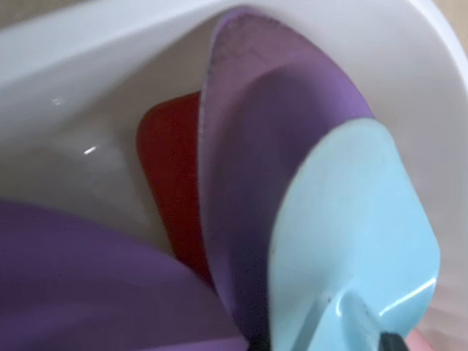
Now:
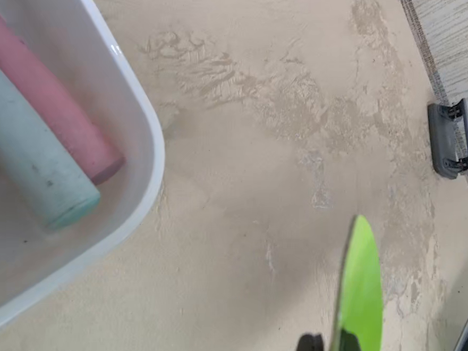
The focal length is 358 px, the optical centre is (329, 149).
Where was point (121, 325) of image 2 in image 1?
out of view
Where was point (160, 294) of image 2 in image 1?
out of view
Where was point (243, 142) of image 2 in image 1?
out of view
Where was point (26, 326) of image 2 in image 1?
out of view
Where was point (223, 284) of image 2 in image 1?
out of view
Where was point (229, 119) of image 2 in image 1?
out of view
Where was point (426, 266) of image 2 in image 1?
out of view
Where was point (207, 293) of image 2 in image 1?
out of view
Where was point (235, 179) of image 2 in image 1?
out of view
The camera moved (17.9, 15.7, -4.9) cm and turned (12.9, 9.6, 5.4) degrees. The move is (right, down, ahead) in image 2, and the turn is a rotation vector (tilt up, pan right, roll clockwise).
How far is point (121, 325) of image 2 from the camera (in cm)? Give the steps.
Same point in image 1: out of view, so can't triangulate
Estimated depth ≈ 20.9 cm
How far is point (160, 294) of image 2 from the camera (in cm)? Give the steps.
Same point in image 1: out of view, so can't triangulate
Estimated depth ≈ 22.7 cm
